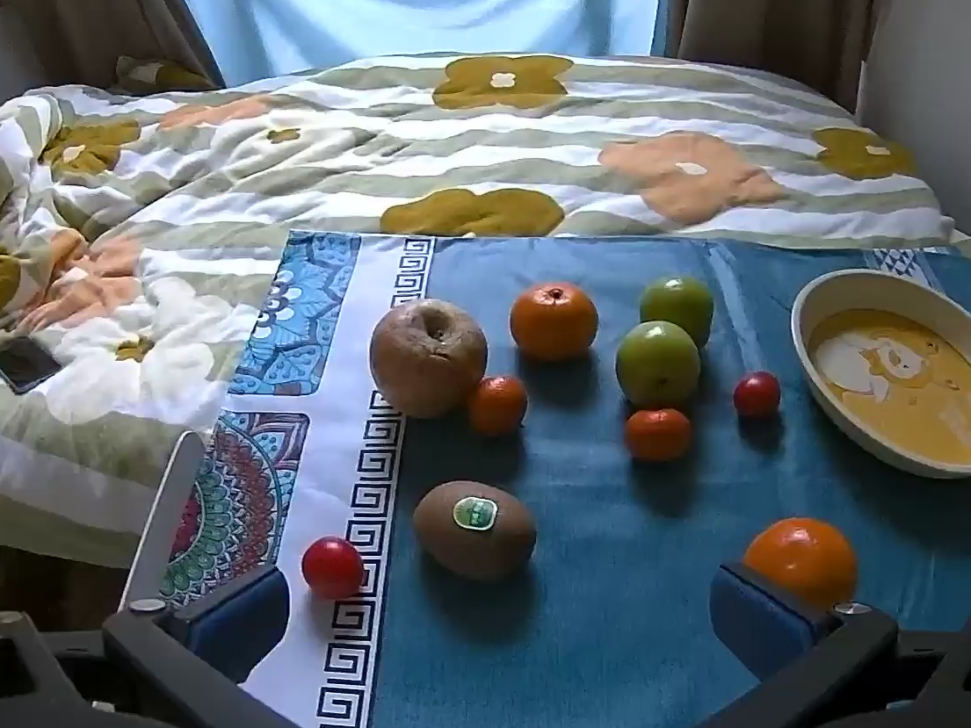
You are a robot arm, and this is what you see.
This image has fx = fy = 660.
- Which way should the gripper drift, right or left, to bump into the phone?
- left
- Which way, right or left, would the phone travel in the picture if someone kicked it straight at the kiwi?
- right
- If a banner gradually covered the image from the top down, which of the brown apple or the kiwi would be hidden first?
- the brown apple
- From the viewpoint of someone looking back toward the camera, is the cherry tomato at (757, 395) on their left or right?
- left
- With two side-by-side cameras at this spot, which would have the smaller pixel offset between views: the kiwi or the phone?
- the phone
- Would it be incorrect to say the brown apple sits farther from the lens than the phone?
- yes
